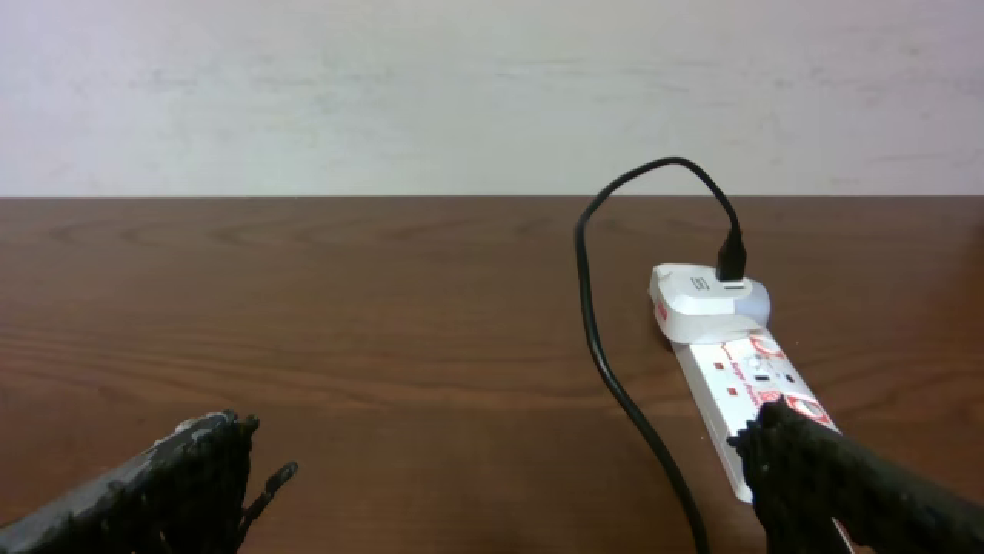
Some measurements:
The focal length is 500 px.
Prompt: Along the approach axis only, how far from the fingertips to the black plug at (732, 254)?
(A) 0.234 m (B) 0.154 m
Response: A

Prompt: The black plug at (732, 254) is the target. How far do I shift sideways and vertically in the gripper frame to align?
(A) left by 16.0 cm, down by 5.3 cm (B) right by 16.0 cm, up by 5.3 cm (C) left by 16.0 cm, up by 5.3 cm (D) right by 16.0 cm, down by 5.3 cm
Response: D

